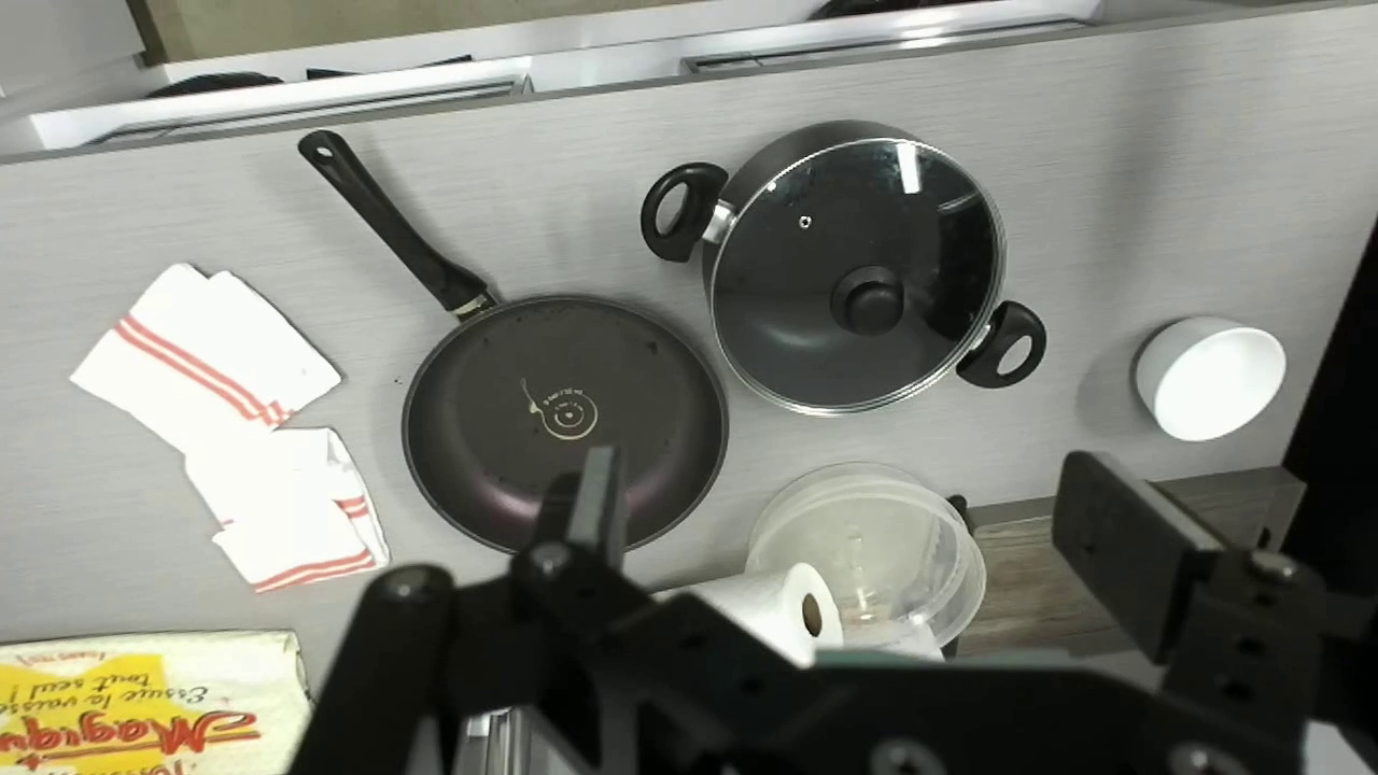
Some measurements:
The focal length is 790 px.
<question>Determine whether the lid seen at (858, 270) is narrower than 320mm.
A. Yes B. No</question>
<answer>A</answer>
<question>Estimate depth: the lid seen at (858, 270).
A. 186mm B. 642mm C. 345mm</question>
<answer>B</answer>
